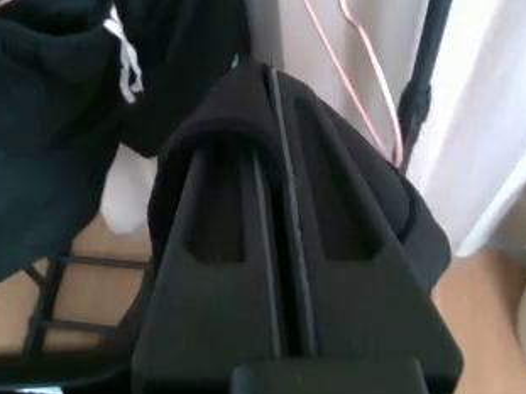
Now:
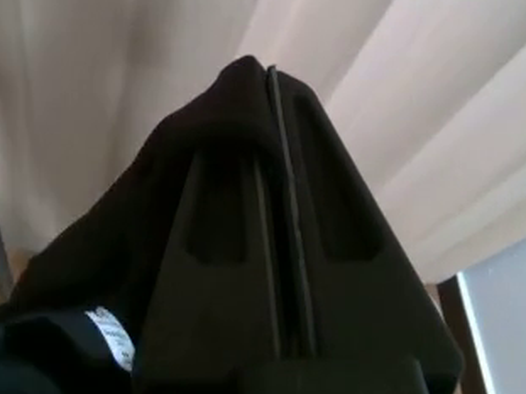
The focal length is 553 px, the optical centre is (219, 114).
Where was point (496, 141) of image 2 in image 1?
out of view
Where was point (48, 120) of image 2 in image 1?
hidden
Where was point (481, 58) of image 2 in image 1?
out of view
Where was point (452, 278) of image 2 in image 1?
out of view
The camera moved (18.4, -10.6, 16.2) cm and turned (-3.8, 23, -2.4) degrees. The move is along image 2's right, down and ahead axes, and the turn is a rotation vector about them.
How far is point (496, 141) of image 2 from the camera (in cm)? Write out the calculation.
Match in image 1: out of view, so can't triangulate
Estimated depth ≈ 84.3 cm
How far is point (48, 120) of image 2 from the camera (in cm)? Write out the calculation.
Match in image 1: hidden, so can't triangulate
Estimated depth ≈ 75.7 cm
